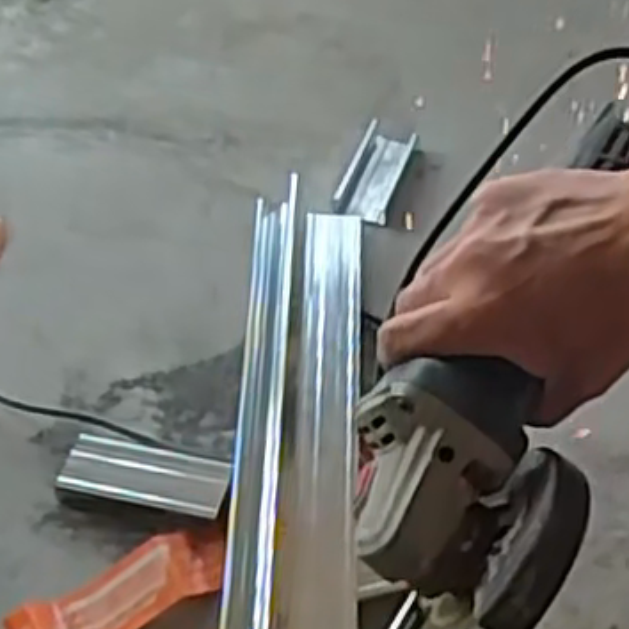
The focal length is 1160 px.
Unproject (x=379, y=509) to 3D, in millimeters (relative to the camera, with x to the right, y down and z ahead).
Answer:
(28, 83, 488)

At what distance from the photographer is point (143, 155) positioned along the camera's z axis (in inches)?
42.97

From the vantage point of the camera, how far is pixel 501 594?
44.6cm

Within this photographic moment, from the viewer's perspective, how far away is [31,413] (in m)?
0.895

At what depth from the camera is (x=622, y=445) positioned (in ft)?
2.905

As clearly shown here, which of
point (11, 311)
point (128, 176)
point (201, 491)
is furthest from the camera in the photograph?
point (128, 176)

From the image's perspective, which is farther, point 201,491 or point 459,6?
point 459,6

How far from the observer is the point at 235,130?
112.8 cm

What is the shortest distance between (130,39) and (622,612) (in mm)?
744

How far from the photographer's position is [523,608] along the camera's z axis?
443 millimetres

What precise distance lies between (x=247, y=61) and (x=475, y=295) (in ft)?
2.482

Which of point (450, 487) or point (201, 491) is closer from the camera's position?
point (450, 487)

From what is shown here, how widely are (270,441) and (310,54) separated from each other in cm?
48.0

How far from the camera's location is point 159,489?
84.1 cm

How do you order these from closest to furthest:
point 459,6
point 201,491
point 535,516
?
point 535,516, point 201,491, point 459,6

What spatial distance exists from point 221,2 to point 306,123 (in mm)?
216

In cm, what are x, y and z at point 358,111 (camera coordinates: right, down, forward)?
(4.3, -19.9, 113.4)

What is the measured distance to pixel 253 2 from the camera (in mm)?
1252

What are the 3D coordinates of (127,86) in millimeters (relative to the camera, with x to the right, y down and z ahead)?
(-183, -224, 1152)

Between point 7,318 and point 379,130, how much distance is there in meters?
0.392

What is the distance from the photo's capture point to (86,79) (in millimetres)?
1158

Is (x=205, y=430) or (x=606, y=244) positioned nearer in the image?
(x=606, y=244)

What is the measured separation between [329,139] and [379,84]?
9.5 cm
